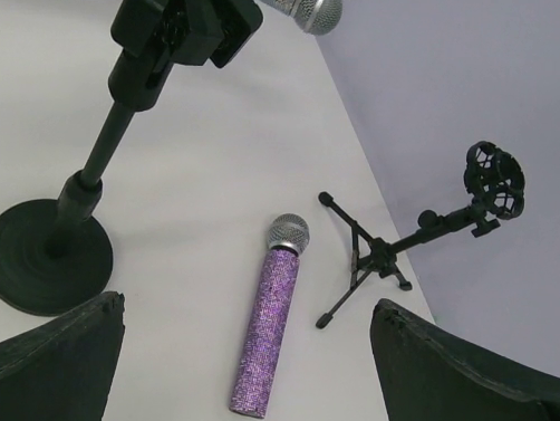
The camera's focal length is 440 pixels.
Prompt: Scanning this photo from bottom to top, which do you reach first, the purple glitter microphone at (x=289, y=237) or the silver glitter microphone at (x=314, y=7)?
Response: the purple glitter microphone

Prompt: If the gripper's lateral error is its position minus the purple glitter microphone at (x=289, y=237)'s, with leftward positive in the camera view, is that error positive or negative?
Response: positive

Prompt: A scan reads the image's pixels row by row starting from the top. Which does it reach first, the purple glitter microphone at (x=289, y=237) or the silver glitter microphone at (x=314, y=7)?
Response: the silver glitter microphone

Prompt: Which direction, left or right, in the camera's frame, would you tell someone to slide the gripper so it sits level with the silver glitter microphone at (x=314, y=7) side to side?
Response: right

